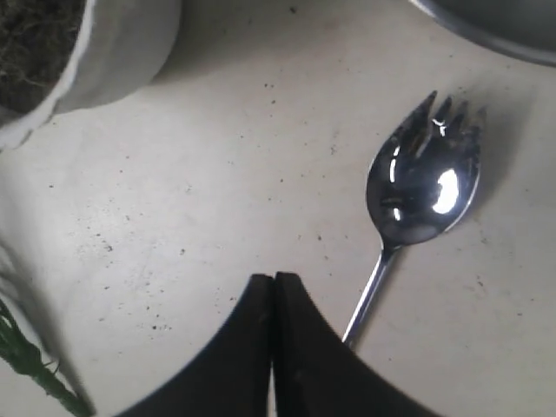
1. If this shot were printed on clear film and looked at from the front, would the soil at pixel column 39, row 29 appear on the right or left of the spoon at pixel column 423, row 174?
left
2. Suppose the soil at pixel column 39, row 29 and a cup placed at the exact middle of the image trade positions. Which way does the soil at pixel column 39, row 29 travel, right or left?
right
3. After a quarter turn to the right, which edge would the spoon at pixel column 423, row 174 be closer to, the top or bottom?
bottom
